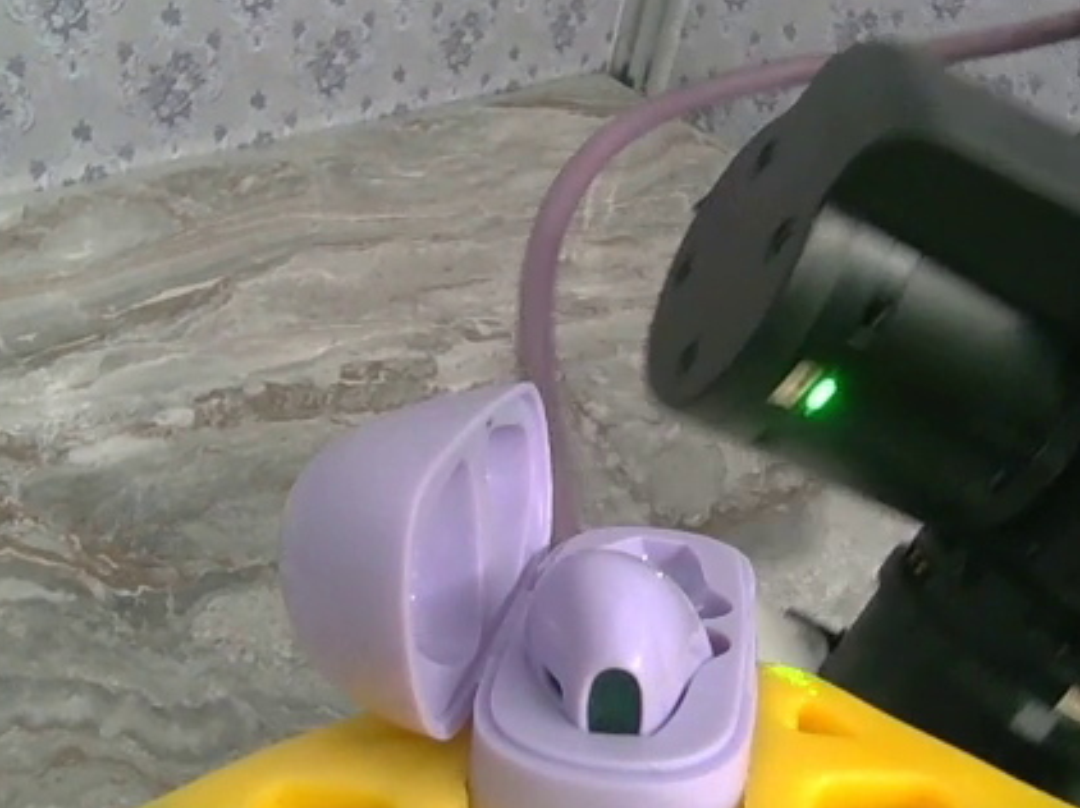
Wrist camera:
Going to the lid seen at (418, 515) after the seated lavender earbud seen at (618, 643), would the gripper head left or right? Left.
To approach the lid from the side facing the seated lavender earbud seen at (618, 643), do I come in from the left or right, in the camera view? Right.
